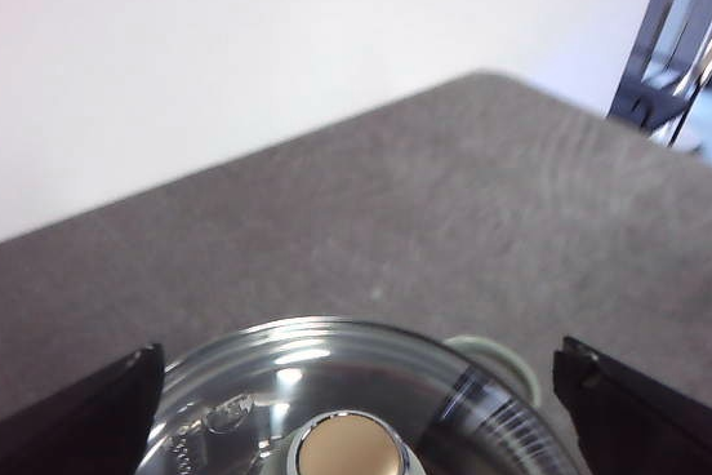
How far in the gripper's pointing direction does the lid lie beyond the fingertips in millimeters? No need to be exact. Around 77mm.
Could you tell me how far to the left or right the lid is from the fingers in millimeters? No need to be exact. Right 9mm.
